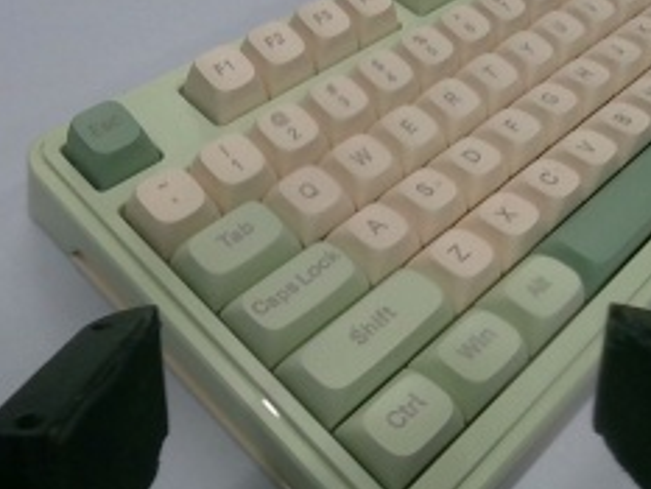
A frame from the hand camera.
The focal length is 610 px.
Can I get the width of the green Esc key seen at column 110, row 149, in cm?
Approximately 1.8 centimetres.
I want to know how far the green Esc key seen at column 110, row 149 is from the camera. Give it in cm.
Approximately 15.0 centimetres.
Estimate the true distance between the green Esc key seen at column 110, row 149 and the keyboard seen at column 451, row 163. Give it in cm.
Approximately 8.8 centimetres.
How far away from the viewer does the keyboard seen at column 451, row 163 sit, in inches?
Approximately 6.4 inches.
